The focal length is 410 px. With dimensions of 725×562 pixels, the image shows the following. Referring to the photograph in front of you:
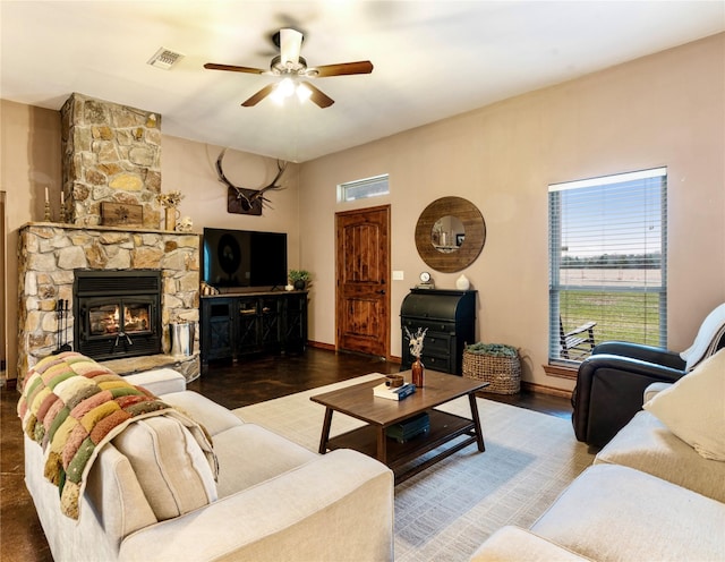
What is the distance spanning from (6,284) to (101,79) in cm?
235

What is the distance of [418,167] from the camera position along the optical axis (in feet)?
16.8

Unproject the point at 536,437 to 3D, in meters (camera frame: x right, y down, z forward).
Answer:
(1.24, 1.12, 2.95)

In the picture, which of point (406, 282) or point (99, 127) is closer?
point (99, 127)

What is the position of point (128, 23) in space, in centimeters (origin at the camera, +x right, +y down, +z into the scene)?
(-166, -183, 294)

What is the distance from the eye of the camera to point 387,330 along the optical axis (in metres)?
5.54

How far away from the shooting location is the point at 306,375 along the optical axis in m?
4.75

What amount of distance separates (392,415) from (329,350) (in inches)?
167

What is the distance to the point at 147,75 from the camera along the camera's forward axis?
3.73 meters

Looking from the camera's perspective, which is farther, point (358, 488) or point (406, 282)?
point (406, 282)

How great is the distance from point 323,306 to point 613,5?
193 inches

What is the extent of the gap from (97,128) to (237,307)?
2.53 m

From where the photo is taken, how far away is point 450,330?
14.5 feet

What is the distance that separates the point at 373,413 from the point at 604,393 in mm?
1455

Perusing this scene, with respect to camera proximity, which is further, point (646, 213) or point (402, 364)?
point (402, 364)

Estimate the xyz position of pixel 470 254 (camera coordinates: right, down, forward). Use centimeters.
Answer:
(121, -30, 465)

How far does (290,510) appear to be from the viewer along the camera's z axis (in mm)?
1033

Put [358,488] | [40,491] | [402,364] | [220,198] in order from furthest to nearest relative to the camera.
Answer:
1. [220,198]
2. [402,364]
3. [40,491]
4. [358,488]

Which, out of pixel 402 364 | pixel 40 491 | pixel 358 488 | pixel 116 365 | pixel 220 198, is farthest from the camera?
pixel 220 198

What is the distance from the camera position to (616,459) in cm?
162

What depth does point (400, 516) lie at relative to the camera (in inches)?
79.7

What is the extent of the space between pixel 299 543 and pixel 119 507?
430mm

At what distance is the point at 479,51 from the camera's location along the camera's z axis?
10.9 feet
